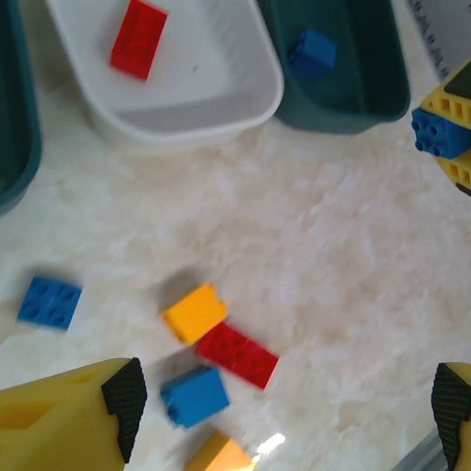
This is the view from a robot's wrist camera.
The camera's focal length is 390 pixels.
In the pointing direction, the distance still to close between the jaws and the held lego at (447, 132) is 0.185 metres.
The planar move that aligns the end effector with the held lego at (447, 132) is 0.102 metres right and 0.024 metres up.
